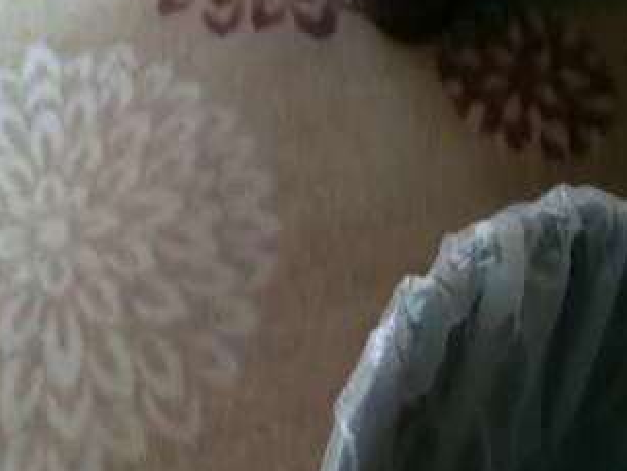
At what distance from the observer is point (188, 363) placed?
647 millimetres

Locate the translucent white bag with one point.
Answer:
(443,371)

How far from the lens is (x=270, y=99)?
849 millimetres

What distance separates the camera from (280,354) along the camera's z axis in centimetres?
66.0

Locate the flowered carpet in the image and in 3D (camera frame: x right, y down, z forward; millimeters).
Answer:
(31, 291), at (-293, 43, 679)

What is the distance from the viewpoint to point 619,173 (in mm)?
825

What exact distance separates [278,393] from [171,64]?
0.388 meters

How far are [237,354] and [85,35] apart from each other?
0.429 m

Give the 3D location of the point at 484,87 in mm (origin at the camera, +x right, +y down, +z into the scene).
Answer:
(218, -140, 889)

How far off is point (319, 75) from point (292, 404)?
1.215 feet

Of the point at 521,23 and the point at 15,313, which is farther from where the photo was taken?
the point at 521,23

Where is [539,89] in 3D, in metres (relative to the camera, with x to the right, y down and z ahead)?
(0.291, -0.139, 0.895)

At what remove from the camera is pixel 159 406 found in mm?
621

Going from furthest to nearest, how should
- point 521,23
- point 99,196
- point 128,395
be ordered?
point 521,23, point 99,196, point 128,395

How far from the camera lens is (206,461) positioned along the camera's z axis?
0.594m

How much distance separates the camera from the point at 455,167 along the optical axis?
81.3cm

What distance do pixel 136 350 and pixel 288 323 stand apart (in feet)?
0.505

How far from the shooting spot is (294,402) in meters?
0.633

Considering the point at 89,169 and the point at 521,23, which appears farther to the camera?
the point at 521,23
